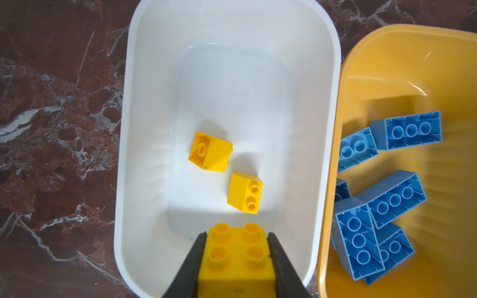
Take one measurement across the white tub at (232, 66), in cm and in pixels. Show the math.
True size ≈ 16.3 cm
Opposite edges: (120, 142), (330, 155)
Size in the image = sqrt((330 - 120)^2 + (155 - 142)^2) = 210 px
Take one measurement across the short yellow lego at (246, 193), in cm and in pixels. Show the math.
True size ≈ 3.4 cm
Opposite edges: (229, 190), (260, 196)
Size in the image = sqrt((260 - 229)^2 + (196 - 190)^2) = 32 px
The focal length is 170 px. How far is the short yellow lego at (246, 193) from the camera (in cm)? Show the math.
Depth = focal length * true size / size in the image = 170 * 3.4 / 32 = 18.1 cm
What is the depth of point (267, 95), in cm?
19.1
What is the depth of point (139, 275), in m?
0.138
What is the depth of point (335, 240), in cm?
17.1
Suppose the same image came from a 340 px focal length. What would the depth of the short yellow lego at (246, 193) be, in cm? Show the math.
Depth = focal length * true size / size in the image = 340 * 3.4 / 32 = 36.1 cm
